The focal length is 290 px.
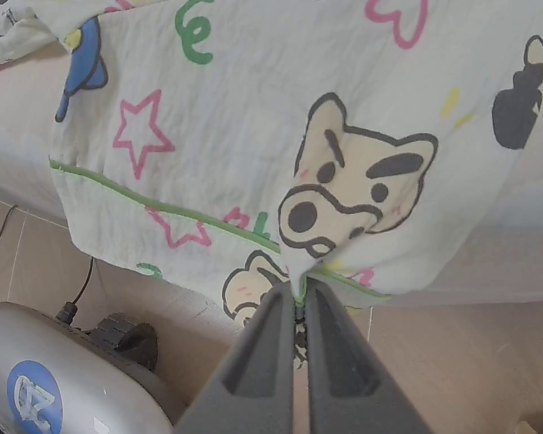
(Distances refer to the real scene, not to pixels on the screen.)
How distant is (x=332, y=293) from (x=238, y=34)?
0.081m

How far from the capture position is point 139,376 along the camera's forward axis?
311 mm

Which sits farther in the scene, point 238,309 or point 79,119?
point 238,309

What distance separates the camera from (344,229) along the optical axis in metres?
0.080

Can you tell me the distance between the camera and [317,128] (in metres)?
0.077

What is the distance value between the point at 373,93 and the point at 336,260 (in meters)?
0.050

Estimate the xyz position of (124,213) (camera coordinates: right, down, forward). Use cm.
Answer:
(-5.2, 0.1, 9.9)

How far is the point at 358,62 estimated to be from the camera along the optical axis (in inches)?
2.80

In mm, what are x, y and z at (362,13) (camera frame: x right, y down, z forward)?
(26, -57, 67)

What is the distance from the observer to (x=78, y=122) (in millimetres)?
87

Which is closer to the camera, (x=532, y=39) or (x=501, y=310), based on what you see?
(x=532, y=39)

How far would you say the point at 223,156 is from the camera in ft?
0.287

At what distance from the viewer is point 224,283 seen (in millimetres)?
107

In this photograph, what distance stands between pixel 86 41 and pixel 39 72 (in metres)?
0.064

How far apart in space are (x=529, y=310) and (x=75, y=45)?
25.01 inches

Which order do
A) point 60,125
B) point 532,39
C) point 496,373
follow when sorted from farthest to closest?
point 496,373
point 60,125
point 532,39

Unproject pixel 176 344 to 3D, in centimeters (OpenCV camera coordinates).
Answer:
(-16.4, 22.8, 50.6)

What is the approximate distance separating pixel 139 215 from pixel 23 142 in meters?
0.081

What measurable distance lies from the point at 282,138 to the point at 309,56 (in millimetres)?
25

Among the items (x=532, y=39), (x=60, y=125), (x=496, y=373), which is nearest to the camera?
(x=532, y=39)

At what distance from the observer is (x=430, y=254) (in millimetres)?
82

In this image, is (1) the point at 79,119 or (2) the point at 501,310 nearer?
(1) the point at 79,119

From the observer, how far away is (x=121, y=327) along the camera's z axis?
0.424 metres
